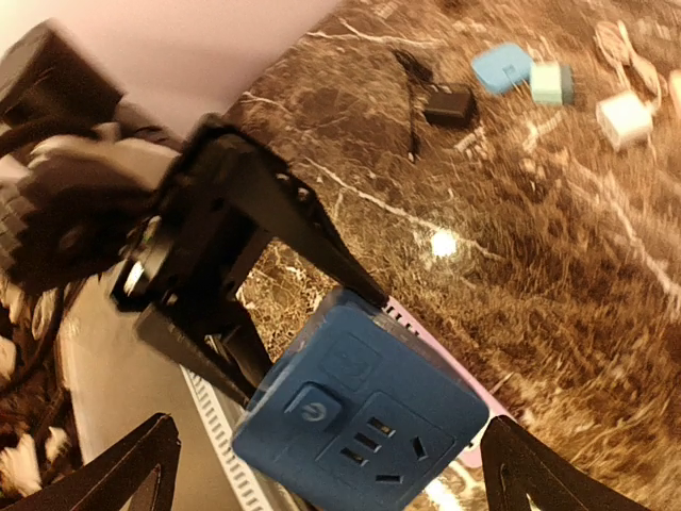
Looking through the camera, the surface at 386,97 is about 43cm away.
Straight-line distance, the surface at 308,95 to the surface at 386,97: 14cm.
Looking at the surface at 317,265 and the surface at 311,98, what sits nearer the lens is the surface at 317,265.
